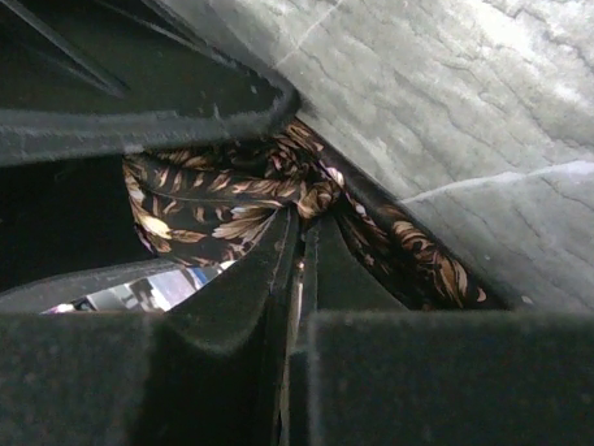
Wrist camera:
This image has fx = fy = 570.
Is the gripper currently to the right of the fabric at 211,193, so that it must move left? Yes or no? Yes.
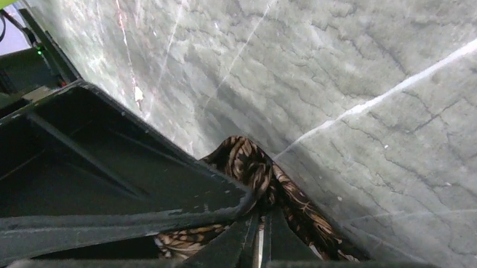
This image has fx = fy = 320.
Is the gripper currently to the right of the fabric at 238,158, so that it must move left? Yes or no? Yes.
